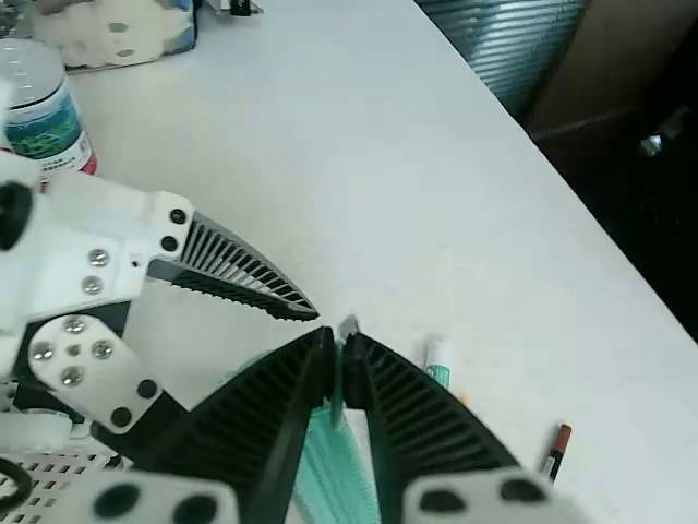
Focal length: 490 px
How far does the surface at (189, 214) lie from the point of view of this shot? ~18.4 cm
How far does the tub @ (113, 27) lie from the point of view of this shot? ~44.7 cm
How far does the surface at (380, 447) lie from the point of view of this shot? ~9.6 cm
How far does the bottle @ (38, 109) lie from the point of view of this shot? ~31.3 cm
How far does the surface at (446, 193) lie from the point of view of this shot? ~52.1 cm
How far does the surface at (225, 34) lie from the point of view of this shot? ~55.8 cm
